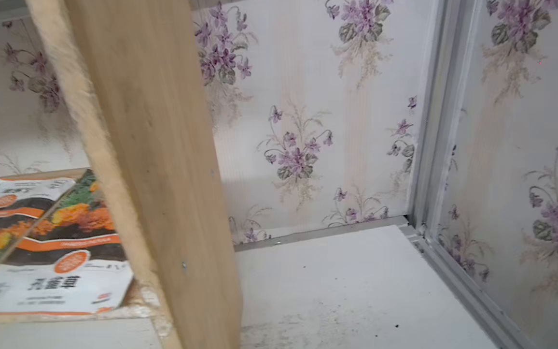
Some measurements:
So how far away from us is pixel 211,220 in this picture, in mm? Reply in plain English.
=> Pixel 211,220 sits about 307 millimeters away.
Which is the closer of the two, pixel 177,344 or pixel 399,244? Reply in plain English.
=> Pixel 177,344 is closer to the camera.
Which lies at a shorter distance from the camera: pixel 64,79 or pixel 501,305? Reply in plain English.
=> That's pixel 64,79.
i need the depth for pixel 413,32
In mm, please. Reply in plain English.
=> 523 millimeters, roughly.
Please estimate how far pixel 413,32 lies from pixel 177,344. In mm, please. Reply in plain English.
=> About 508 millimeters.
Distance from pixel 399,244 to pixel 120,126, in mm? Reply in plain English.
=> Approximately 494 millimeters.
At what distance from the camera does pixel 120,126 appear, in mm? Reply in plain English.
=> 146 millimeters from the camera.
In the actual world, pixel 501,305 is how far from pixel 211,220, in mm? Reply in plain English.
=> roughly 437 millimeters
